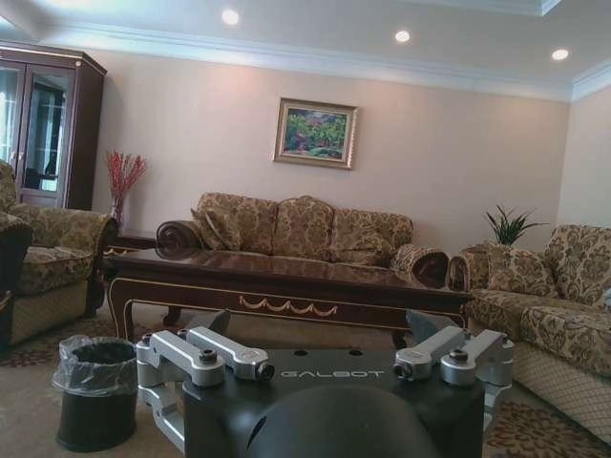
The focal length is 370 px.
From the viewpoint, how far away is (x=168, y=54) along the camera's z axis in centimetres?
375.7

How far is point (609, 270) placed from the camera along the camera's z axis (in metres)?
2.135

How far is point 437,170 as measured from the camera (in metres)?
3.801

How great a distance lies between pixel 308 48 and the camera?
373.7 cm

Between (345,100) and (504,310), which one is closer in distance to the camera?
(504,310)

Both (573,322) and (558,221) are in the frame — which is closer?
(573,322)

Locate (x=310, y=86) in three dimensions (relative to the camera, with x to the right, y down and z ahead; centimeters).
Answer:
(9.7, -147.0, 378.4)

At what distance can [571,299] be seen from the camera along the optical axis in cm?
230.2

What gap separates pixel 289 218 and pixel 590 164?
287.5 cm

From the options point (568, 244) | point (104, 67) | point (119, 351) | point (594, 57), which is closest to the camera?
point (119, 351)

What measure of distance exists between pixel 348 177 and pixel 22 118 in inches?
120.66

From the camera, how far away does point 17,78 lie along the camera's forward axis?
10.881 feet

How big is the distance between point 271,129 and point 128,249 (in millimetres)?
1810

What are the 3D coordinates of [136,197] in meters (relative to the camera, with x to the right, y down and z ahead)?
(-1.661, -0.335, 3.768)

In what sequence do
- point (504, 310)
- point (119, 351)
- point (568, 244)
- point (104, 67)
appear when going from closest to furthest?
point (119, 351) < point (504, 310) < point (568, 244) < point (104, 67)

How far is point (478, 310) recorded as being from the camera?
2.288m

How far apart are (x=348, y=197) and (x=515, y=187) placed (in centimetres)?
171.7

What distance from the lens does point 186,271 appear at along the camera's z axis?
1688 millimetres

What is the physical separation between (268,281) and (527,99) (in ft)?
11.877

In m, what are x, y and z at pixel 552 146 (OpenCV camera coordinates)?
(2.590, -0.873, 3.817)

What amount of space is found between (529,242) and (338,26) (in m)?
2.828

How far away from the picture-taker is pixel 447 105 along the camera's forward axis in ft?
12.468

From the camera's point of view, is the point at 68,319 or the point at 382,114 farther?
the point at 382,114
